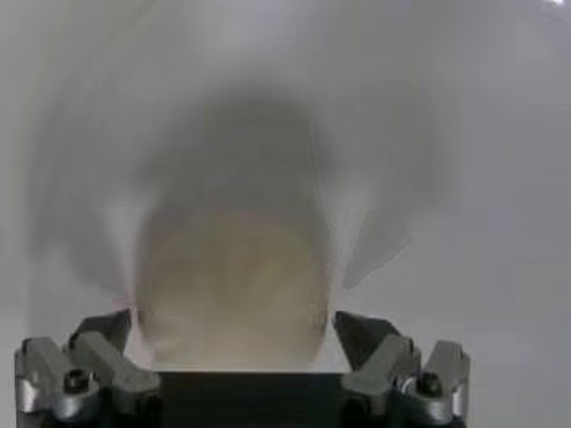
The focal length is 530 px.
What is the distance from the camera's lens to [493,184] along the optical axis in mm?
251

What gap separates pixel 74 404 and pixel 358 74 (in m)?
0.174

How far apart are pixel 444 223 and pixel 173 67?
139 millimetres

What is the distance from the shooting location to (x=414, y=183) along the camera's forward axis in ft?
0.807

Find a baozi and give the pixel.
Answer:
[228, 290]

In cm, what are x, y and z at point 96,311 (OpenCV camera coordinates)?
(-8.7, 4.5, 23.6)

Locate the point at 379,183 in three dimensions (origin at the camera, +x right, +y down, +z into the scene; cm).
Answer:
(4.0, -1.4, 24.3)

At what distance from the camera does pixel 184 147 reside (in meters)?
0.229

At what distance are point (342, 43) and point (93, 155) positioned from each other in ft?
0.390

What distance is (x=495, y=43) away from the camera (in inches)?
9.61

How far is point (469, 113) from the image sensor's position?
24.6 centimetres

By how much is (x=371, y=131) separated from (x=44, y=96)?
14.5 centimetres

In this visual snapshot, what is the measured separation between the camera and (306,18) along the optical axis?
0.230 meters

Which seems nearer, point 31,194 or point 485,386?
point 31,194

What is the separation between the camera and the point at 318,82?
23.4 centimetres

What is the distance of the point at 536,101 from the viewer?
25.0 centimetres
